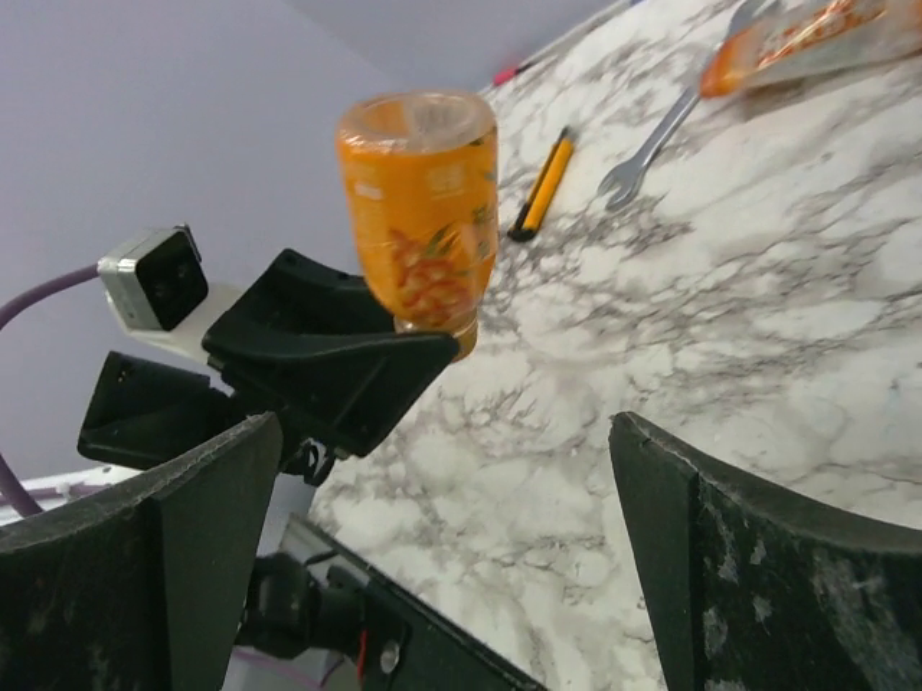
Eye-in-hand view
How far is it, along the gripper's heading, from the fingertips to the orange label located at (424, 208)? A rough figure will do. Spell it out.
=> Nine centimetres
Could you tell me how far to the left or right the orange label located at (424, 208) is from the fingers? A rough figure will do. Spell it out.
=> Left: one centimetre
